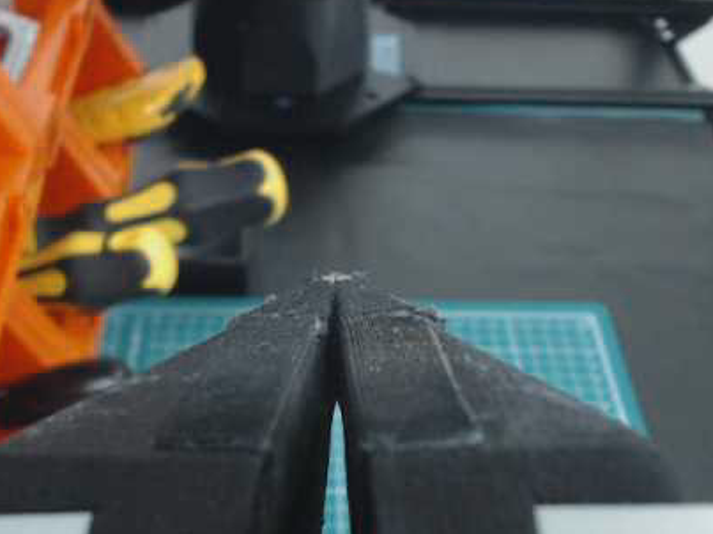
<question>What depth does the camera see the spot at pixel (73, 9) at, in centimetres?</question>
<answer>37.1 cm</answer>
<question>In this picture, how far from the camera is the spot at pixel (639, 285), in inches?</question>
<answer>25.9 in</answer>
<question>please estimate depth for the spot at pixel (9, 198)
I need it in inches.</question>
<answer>11.3 in</answer>
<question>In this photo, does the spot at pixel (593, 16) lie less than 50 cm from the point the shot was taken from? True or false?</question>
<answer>False</answer>
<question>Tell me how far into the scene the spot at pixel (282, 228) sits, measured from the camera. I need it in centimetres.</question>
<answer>67.9 cm</answer>
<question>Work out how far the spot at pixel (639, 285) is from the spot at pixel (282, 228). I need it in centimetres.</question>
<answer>21.4 cm</answer>
